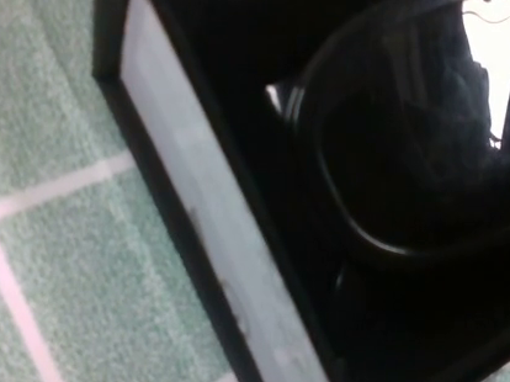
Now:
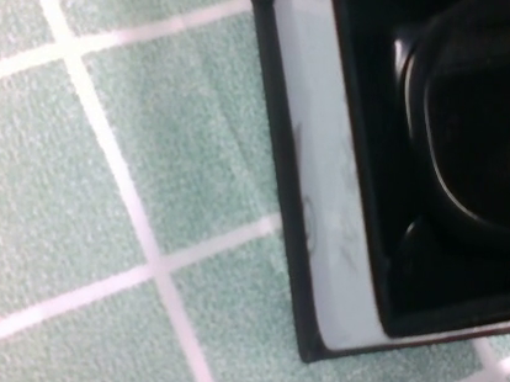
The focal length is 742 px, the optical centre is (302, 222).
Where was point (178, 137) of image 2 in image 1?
out of view
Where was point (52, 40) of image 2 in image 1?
out of view
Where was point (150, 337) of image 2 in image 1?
out of view
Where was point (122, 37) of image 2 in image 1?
out of view
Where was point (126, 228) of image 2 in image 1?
out of view
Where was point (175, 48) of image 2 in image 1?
out of view
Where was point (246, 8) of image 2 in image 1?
out of view
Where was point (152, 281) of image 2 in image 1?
out of view
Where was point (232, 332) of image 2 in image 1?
[64, 286]
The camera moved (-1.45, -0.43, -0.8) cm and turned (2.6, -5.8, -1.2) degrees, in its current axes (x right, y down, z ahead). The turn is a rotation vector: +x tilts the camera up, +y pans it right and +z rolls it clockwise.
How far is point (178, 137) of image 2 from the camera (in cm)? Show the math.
In image 1: out of view, so can't triangulate
Depth ≈ 14.3 cm
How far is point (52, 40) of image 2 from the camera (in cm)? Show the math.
In image 1: out of view, so can't triangulate
Depth ≈ 14.4 cm
